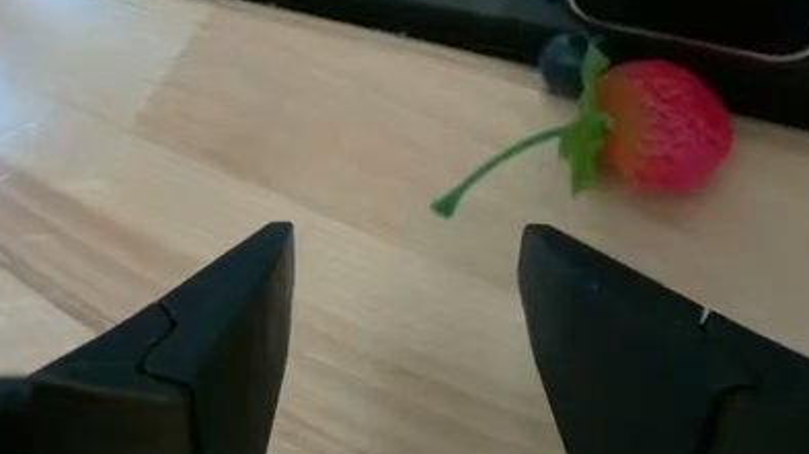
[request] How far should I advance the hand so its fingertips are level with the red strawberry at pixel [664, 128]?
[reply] About 0.5 inches.
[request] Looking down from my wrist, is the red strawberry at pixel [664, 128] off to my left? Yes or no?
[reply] No.
